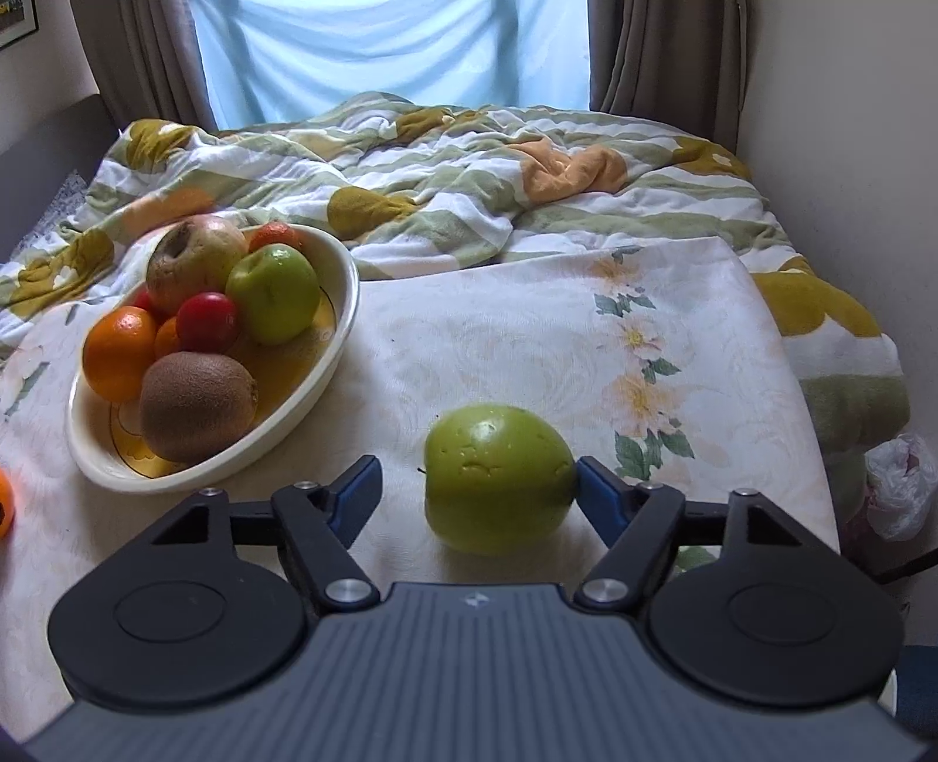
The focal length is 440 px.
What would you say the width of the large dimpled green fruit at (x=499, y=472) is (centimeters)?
Probably around 4.4 cm.

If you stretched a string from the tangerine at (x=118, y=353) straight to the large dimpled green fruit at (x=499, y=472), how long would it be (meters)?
That's roughly 0.213 m.

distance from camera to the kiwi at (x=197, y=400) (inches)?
About 6.3 in.

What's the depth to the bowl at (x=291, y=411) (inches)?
Estimated at 6.5 in.

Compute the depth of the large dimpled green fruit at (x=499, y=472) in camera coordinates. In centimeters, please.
I'd say 11.6 cm.

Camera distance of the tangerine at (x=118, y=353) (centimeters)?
Looks like 18.0 cm.

